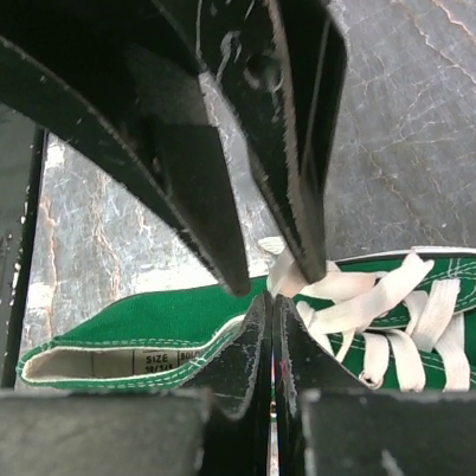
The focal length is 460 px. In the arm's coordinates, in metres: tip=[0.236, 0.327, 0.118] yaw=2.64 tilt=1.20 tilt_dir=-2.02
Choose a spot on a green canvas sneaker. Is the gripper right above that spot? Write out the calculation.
Green canvas sneaker: pixel (420, 317)
Spot straight below the gripper: (303, 349)
Gap right in the image: about 0.054 m
Gap up in the image: about 0.004 m
Image right, in the arm's axes = (cos(yaw), sin(yaw)) = (cos(2.64), sin(2.64)) = (-0.877, 0.481)
Image up, in the arm's axes = (-sin(yaw), cos(yaw)) = (-0.481, -0.877)
Move = gap right * image right + gap up * image up = 0.054 * (-0.877, 0.481) + 0.004 * (-0.481, -0.877) = (-0.049, 0.022) m
Goal = tip + move = (0.236, 0.327) + (-0.049, 0.022) = (0.187, 0.349) m
Length of the move = sqrt((-0.049)^2 + 0.022^2) = 0.054 m
Lined up (within 0.02 m)? 0.054 >= 0.02, so no
